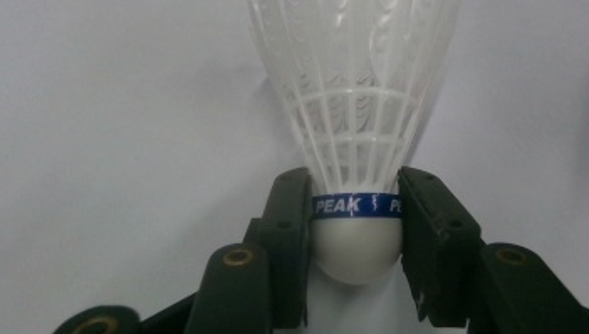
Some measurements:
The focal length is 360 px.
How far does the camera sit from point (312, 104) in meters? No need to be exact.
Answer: ~0.08 m
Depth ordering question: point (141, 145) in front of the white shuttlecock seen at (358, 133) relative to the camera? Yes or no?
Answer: No
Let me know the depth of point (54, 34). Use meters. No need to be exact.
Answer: ~0.14 m
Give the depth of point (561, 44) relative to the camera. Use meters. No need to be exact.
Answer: ~0.17 m
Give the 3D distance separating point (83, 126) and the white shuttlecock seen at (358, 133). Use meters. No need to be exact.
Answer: ~0.09 m
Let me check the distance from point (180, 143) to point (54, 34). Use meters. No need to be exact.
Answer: ~0.06 m
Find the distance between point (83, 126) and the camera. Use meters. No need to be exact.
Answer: ~0.12 m
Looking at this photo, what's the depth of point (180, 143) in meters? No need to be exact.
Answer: ~0.12 m
